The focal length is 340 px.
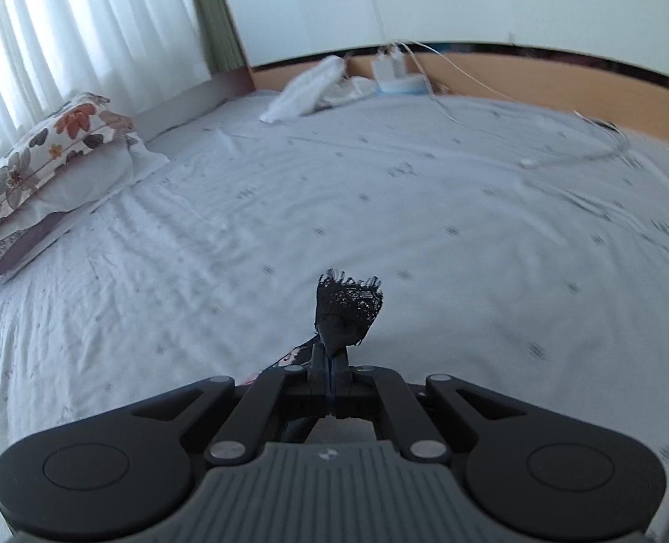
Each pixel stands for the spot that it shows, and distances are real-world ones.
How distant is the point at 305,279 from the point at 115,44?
143.5 cm

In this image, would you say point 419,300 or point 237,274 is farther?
point 237,274

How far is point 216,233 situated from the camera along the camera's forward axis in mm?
503

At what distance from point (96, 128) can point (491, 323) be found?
41.88 inches

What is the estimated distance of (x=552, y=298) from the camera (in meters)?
0.260

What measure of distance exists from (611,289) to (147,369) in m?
0.481

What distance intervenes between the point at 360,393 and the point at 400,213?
343mm

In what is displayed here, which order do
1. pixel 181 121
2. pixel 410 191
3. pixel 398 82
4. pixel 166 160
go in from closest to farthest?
pixel 410 191, pixel 398 82, pixel 166 160, pixel 181 121

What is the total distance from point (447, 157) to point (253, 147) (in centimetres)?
46.4

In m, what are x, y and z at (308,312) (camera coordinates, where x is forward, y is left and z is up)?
(0.338, 0.026, -0.040)

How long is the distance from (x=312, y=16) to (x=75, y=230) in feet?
3.144

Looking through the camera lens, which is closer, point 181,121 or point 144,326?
point 144,326

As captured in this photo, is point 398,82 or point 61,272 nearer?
point 61,272

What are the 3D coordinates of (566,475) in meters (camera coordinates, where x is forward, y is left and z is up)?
(0.042, -0.040, -0.036)

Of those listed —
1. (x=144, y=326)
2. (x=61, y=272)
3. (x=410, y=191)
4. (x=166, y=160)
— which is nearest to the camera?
(x=144, y=326)

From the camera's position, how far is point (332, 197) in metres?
0.483

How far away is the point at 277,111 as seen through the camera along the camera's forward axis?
0.852 metres

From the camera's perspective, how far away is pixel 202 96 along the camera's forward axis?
1.353 m

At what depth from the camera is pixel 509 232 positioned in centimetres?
33.3

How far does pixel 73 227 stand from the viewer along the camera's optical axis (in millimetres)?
789

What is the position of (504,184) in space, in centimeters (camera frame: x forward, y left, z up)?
(39.2, -21.8, 11.1)

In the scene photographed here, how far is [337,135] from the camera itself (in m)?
0.649

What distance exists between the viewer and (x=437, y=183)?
0.433 meters
